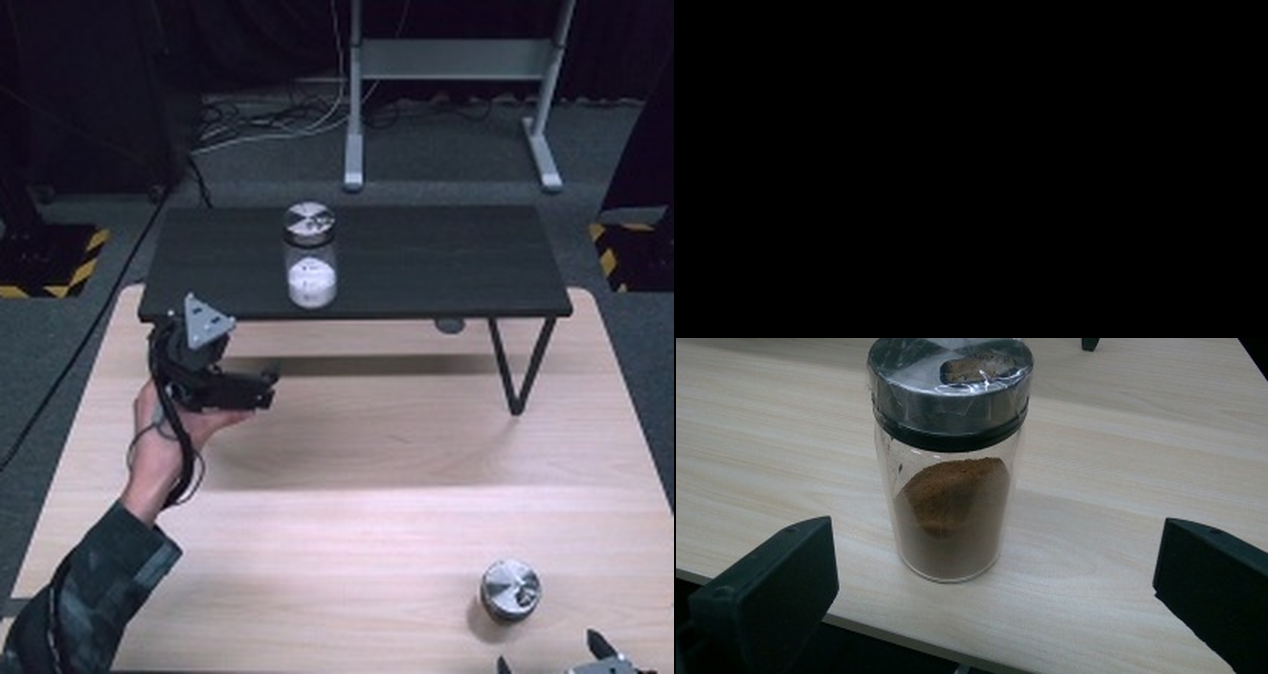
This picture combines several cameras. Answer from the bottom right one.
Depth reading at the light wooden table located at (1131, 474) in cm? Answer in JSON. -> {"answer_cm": 26.4}
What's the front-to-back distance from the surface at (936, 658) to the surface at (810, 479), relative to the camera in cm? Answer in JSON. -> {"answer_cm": 7.3}
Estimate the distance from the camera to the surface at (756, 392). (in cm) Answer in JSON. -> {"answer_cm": 31.8}
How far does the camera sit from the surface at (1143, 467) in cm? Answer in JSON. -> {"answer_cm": 27.0}
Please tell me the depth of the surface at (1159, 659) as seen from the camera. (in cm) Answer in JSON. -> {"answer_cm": 17.1}
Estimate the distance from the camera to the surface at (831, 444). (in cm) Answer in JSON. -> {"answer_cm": 27.2}
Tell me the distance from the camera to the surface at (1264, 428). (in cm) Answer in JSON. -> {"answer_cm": 31.4}
